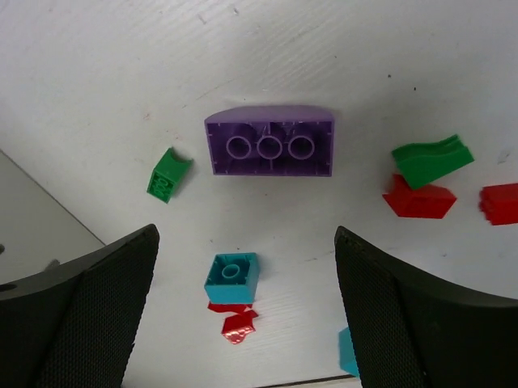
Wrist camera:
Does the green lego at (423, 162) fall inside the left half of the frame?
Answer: no
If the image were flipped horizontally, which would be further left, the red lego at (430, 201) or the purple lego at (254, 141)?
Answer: the red lego
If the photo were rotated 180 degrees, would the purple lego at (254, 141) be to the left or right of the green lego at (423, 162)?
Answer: right
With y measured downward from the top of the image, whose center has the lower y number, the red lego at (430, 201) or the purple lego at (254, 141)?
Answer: the purple lego
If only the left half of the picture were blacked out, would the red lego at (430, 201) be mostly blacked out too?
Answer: no
